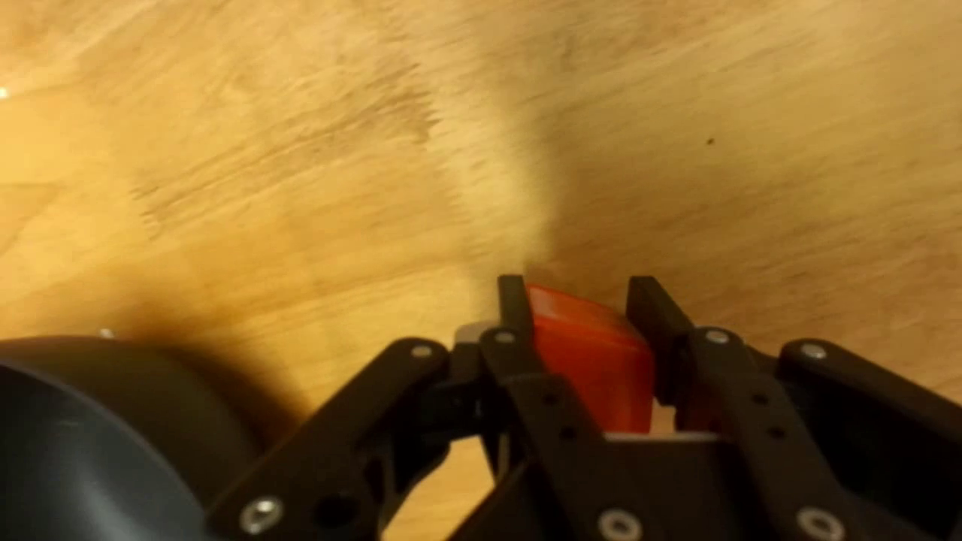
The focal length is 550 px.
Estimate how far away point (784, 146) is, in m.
0.165
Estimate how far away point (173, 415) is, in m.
0.182
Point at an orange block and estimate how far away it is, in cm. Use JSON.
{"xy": [597, 368], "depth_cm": 14.3}
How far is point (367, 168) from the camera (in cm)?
19.7
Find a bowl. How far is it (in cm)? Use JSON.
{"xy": [83, 458], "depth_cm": 26.5}
